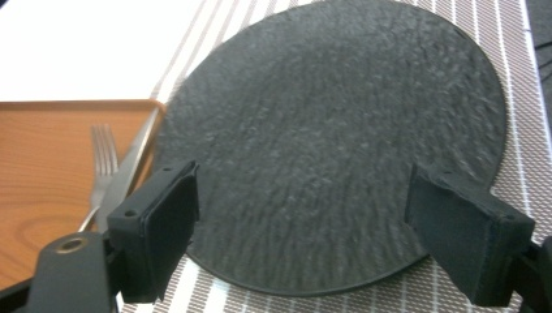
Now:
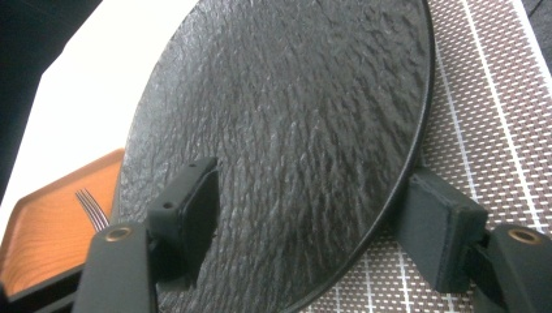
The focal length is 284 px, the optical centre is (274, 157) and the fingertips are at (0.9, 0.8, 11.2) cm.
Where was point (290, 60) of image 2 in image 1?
[370, 94]
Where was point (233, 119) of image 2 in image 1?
[300, 120]
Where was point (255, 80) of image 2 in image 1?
[331, 97]
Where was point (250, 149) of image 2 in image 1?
[315, 151]
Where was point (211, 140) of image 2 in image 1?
[271, 129]
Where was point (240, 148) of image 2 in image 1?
[304, 146]
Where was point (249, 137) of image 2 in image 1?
[315, 141]
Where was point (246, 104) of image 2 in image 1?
[317, 113]
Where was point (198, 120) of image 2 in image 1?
[258, 108]
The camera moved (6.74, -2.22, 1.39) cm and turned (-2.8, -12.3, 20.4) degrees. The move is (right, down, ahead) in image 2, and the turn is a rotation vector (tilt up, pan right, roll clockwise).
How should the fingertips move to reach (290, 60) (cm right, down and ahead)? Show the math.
Match in image 1: (370, 94)
Lens distortion: small
With the camera's turn undone = (370, 94) rotated by (2.8, 12.3, -20.4) degrees = (410, 28)
Parallax in x = 410 − 290 = 120 px
Pixels from centre = 410 − 274 = 136 px
Depth = (focal length × move right − pixels from centre × move ahead) / parallax = (284 × 6.74 − 136 × 1.39) / 120 = (1914.16 − 189.04) / 120 = 1725.12 / 120 = 14.4 cm
Right of the camera = (x − centre x) × depth / focal length = (290 − 274) × 14.4 / 284 = 0.8 cm
Down from the camera = (y − centre y) × depth / focal length = (60 − 157) × 14.4 / 284 = -4.9 cm
From the fingertips = (right, down, depth) − fingertips = (0.8, -4.9, 14.4) − (0.9, 0.8, 11.2) = (-0.1, -5.7, 3.2) cm
Between the fingers? no
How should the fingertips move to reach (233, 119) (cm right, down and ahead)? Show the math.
Match in image 1: (300, 120)
Lens distortion: small
With the camera's turn undone = (300, 120) rotated by (2.8, 12.3, -20.4) degrees = (345, 86)
Parallax in x = 345 − 233 = 112 px
Pixels from centre = 345 − 274 = 71 px
Depth = (focal length × move right − pixels from centre × move ahead) / parallax = (284 × 6.74 − 71 × 1.39) / 112 = (1914.16 − 98.69) / 112 = 1815.47 / 112 = 16.2 cm
Right of the camera = (x − centre x) × depth / focal length = (233 − 274) × 16.2 / 284 = -2.3 cm
Down from the camera = (y − centre y) × depth / focal length = (119 − 157) × 16.2 / 284 = -2.2 cm
From the fingertips = (right, down, depth) − fingertips = (-2.3, -2.2, 16.2) − (0.9, 0.8, 11.2) = (-3.2, -3.0, 5.0) cm
Between the fingers? no
